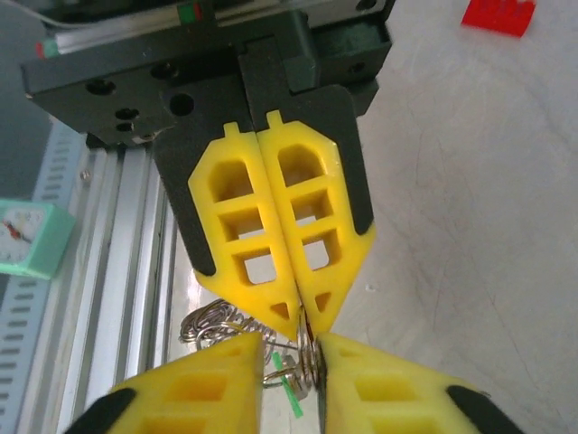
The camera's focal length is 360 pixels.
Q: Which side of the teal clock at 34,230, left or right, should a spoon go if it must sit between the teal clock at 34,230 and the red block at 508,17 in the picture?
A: Right.
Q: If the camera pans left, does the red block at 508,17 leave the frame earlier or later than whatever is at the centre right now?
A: Earlier.
